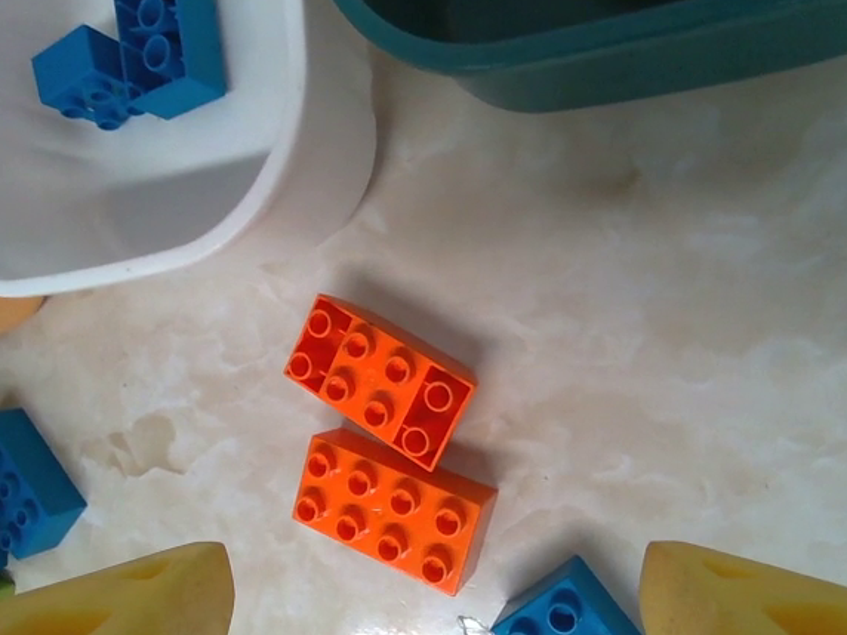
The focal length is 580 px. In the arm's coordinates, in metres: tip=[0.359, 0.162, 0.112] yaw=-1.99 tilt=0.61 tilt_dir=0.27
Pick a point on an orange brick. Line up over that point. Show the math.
Orange brick: at (418, 521)
Going straight down, the gripper lands at: (561, 464)
Gap right in the image ≈ -0.042 m
Gap up in the image ≈ -0.017 m
Image right, in the arm's axes = (cos(yaw), sin(yaw)) = (cos(-1.99), sin(-1.99)) = (-0.407, -0.913)
Image up, in the arm's axes = (-sin(yaw), cos(yaw)) = (0.913, -0.407)
Move = gap right × image right + gap up × image up = -0.042 × (-0.407, -0.913) + (-0.017) × (0.913, -0.407) = (0.002, 0.045) m
Target = tip + move = (0.359, 0.162) + (0.002, 0.045) = (0.361, 0.207) m
Length of the move = √(0.002² + 0.045²) = 0.045 m
Lined up before moving (within 0.02 m)? 0.045 ≥ 0.02, so no
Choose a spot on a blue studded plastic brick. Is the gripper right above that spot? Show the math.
Blue studded plastic brick: at (22, 486)
Going straight down, the gripper lands at: (561, 464)
Gap right in the image ≈ -0.235 m
Gap up in the image ≈ -0.024 m
Image right, in the arm's axes = (cos(yaw), sin(yaw)) = (cos(-1.99), sin(-1.99)) = (-0.407, -0.913)
Image up, in the arm's axes = (-sin(yaw), cos(yaw)) = (0.913, -0.407)
Move = gap right × image right + gap up × image up = -0.235 × (-0.407, -0.913) + (-0.024) × (0.913, -0.407) = (0.074, 0.224) m
Target = tip + move = (0.359, 0.162) + (0.074, 0.224) = (0.433, 0.386) m
Length of the move = √(0.074² + 0.224²) = 0.236 m
Lined up (within 0.02 m)? 0.236 ≥ 0.02, so no
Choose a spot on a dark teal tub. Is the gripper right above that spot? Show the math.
Dark teal tub: at (529, 49)
Going straight down, the gripper lands at: (561, 464)
Gap right in the image ≈ 0.007 m (as if seen from straight overhead; perspective puts the point's pixel left of the landing spot)
Gap up in the image ≈ 0.100 m
Image right, in the arm's axes = (cos(yaw), sin(yaw)) = (cos(-1.99), sin(-1.99)) = (-0.407, -0.913)
Image up, in the arm's axes = (-sin(yaw), cos(yaw)) = (0.913, -0.407)
Move = gap right × image right + gap up × image up = 0.007 × (-0.407, -0.913) + 0.100 × (0.913, -0.407) = (0.088, -0.047) m
Target = tip + move = (0.359, 0.162) + (0.088, -0.047) = (0.447, 0.115) m
Length of the move = √(0.088² + (-0.047)²) = 0.100 m
Lined up (within 0.02 m)? 0.100 ≥ 0.02, so no
